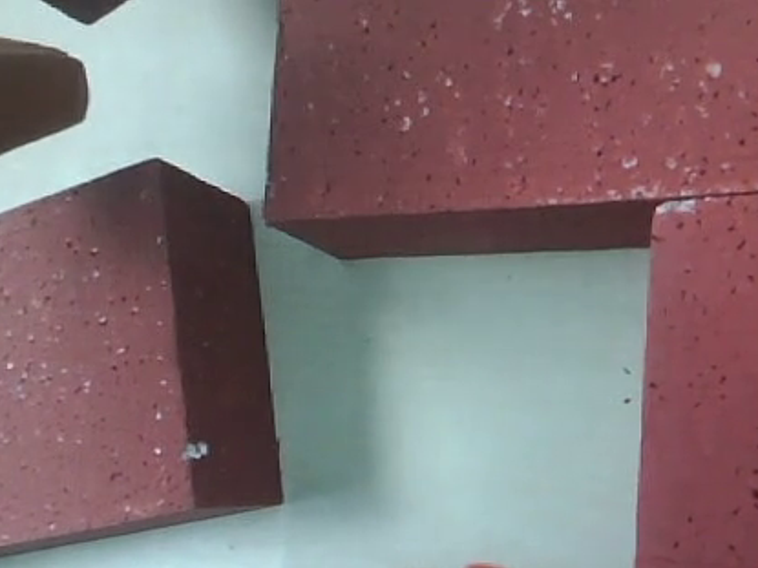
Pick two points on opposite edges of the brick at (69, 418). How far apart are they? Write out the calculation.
Actual span: about 10.7 cm
Opposite edges: (32, 204), (90, 537)
Apparent span = sqrt((90 - 32)^2 + (537 - 204)^2) = 338 px
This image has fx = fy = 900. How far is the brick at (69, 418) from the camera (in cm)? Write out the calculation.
Distance = focal length * actual span / apparent span = 900 * 10.7 / 338 = 28.5 cm
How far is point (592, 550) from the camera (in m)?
0.282
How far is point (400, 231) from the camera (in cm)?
29.0
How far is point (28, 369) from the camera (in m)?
0.280
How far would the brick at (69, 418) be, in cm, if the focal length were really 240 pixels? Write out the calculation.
Distance = focal length * actual span / apparent span = 240 * 10.7 / 338 = 7.6 cm
